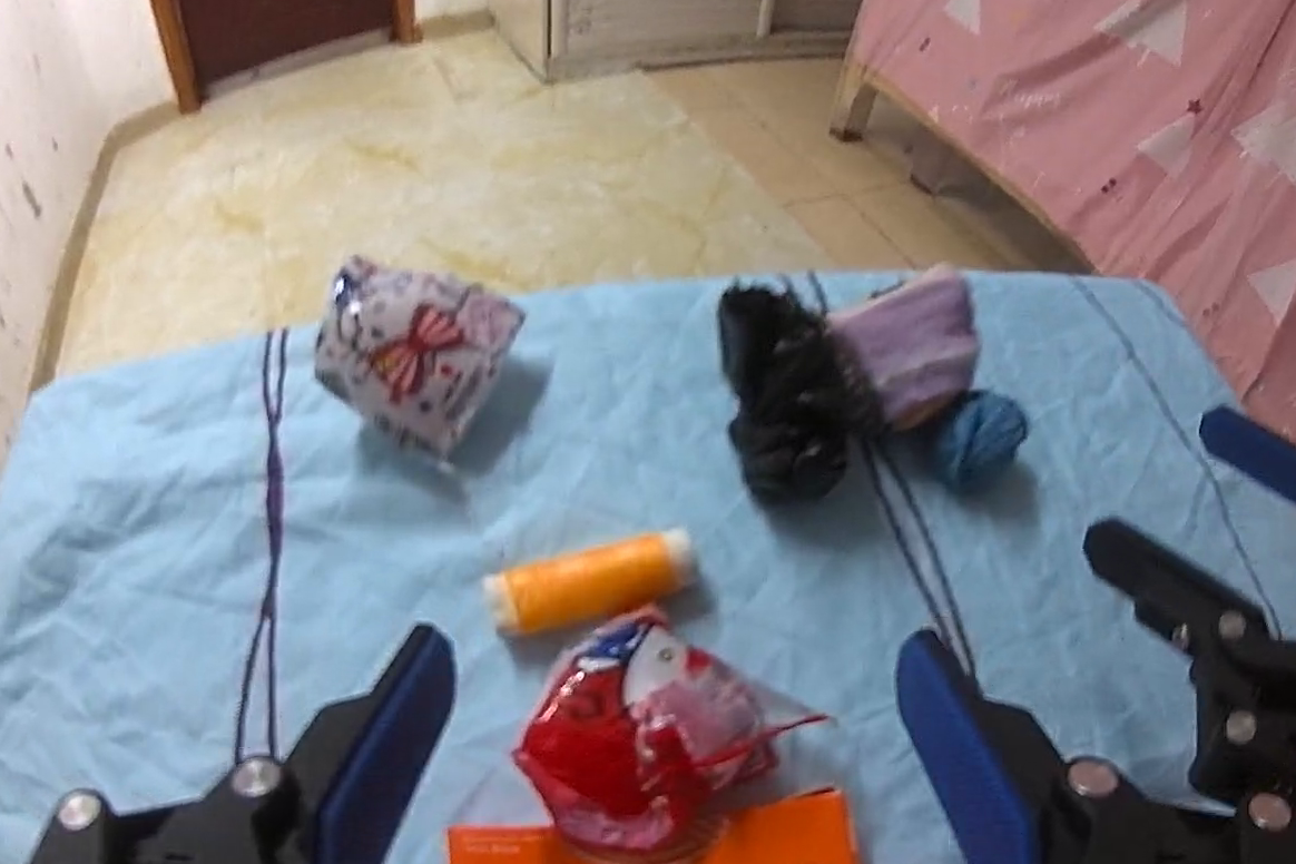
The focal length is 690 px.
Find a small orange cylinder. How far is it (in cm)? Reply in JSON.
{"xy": [610, 578], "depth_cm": 17.8}
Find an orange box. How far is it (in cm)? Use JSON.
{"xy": [789, 850], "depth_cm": 13.6}
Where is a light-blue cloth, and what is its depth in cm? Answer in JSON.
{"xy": [121, 563], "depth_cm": 17.0}
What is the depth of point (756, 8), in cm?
189.2
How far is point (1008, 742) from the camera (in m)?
0.082
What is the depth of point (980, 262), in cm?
153.9
